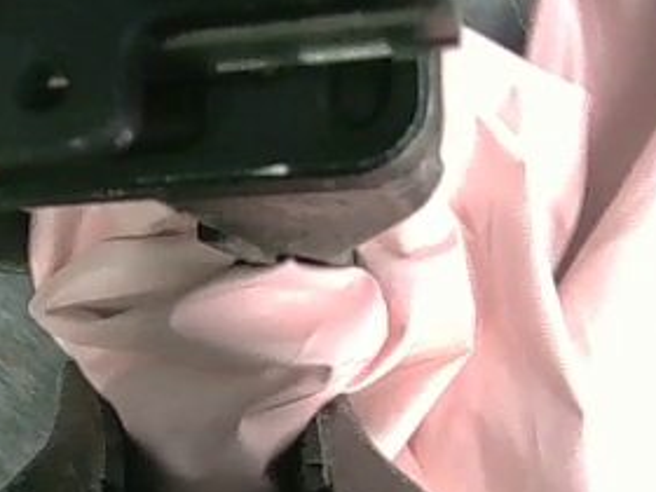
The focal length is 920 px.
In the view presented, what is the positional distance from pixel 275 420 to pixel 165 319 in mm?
19

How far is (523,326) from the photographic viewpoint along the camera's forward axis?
13.9 centimetres

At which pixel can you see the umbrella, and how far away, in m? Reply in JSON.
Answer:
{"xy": [219, 352], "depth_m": 0.115}

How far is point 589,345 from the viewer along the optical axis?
0.144 m

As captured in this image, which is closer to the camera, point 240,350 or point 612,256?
point 240,350

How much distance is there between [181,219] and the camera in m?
0.113

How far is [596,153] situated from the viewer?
165 mm

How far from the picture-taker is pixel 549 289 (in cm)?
13.9

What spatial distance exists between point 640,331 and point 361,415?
49 mm

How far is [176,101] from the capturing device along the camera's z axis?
61 mm

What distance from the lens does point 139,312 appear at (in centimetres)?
11.5

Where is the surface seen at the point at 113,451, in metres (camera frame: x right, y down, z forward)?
(-0.025, 0.024, 0.106)

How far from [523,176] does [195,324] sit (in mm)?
58

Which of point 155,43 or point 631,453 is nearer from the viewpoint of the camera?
point 155,43

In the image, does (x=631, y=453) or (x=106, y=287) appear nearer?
(x=106, y=287)

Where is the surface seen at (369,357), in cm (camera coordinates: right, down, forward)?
(0.5, 1.5, 12.4)

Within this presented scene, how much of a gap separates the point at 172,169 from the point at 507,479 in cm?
9.6

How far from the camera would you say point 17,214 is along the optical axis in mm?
117
